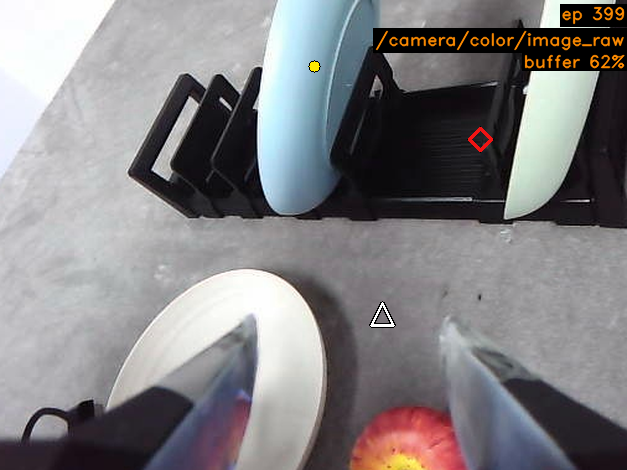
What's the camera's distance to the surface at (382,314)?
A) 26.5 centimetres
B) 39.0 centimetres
B)
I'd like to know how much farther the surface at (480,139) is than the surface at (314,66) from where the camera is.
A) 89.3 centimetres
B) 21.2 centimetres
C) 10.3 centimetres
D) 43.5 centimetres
C)
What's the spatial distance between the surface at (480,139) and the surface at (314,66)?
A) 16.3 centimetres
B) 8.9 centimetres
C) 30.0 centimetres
A)
